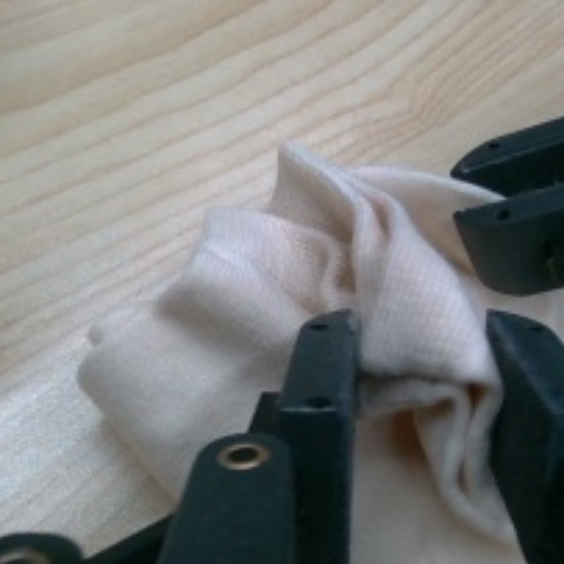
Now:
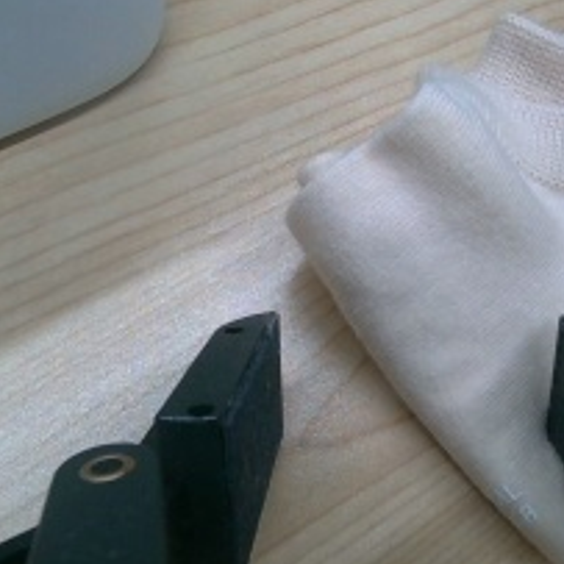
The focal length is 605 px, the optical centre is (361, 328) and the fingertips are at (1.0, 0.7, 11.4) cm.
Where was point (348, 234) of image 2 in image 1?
[141, 391]
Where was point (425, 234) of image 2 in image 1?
[218, 385]
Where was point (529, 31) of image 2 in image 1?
[317, 169]
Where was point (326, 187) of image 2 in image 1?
[116, 347]
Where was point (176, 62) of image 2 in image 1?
out of view
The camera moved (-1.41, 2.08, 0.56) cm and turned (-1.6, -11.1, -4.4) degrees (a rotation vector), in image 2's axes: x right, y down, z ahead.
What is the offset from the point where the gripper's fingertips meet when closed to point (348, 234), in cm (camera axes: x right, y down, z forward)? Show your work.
Same point in image 1: (141, 391)
Lens distortion: small
Corrected for the turn = (141, 391) rotated by (1.6, 11.1, 4.4) degrees = (263, 359)
Parallax in y = 359 - 234 = 125 px
Pixels from centre = 359 - 328 = 31 px
Depth = (focal length * move down - pixels from centre * move ahead) / parallax = (605 * 2.08 - 31 * 0.56) / 125 = (1258.4 - 17.36) / 125 = 1241.04 / 125 = 9.9 cm
Right of the camera = (x - centre x) * depth / focal length = (348 - 361) * 9.9 / 605 = -0.2 cm
Down from the camera = (y - centre y) * depth / focal length = (234 - 328) * 9.9 / 605 = -1.5 cm
Offset = (right, down, depth) - fingertips = (-0.2, -1.5, 9.9) - (1.0, 0.7, 11.4) = (-1.2, -2.2, -1.5) cm
Between the fingers? no
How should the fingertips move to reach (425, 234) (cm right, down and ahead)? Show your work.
Same point in image 1: (218, 385)
Lens distortion: small
Corrected for the turn = (218, 385) rotated by (1.6, 11.1, 4.4) degrees = (335, 360)
Parallax in y = 360 - 234 = 126 px
Pixels from centre = 360 - 328 = 32 px
Depth = (focal length * move down - pixels from centre * move ahead) / parallax = (605 * 2.08 - 32 * 0.56) / 126 = (1258.4 - 17.92) / 126 = 1240.48 / 126 = 9.8 cm
Right of the camera = (x - centre x) * depth / focal length = (425 - 361) * 9.8 / 605 = 1.0 cm
Down from the camera = (y - centre y) * depth / focal length = (234 - 328) * 9.8 / 605 = -1.5 cm
Offset = (right, down, depth) - fingertips = (1.0, -1.5, 9.8) - (1.0, 0.7, 11.4) = (0.0, -2.2, -1.6) cm
Between the fingers? no
